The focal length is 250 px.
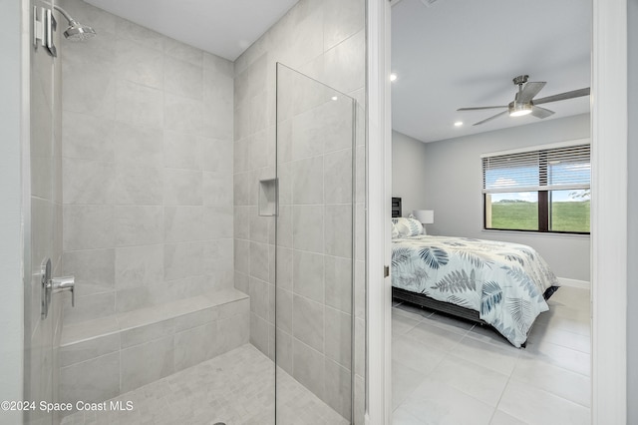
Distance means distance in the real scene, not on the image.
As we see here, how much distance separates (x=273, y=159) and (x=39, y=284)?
1.56 m

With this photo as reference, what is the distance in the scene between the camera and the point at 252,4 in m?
1.80

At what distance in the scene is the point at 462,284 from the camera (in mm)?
2680

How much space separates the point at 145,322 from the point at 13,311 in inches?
59.8

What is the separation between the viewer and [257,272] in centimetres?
222

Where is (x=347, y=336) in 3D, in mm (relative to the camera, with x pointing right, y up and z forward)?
(147, -644, 1312)

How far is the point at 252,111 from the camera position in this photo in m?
2.28

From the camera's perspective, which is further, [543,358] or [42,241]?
[543,358]

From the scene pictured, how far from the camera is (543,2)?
1890mm

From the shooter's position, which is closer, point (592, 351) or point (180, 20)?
point (592, 351)

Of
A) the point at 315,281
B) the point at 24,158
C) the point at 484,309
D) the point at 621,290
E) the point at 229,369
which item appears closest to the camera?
the point at 24,158

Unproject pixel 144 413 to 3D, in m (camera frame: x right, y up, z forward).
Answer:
(-1.05, -1.21, 1.53)

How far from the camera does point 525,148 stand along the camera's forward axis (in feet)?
14.8

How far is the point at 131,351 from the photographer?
1.72 meters

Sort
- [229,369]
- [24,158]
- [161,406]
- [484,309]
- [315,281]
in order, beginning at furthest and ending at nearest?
[484,309] > [229,369] > [161,406] > [315,281] > [24,158]

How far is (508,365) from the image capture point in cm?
201

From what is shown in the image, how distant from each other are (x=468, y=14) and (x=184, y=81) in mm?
2398

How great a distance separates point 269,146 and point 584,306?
13.8 ft

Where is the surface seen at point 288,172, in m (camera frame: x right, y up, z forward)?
(-0.13, 0.17, 1.04)

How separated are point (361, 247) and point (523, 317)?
200cm

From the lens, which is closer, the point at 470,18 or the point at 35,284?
the point at 35,284

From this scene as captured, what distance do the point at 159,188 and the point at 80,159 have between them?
0.51 meters

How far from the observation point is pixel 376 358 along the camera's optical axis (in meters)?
1.26
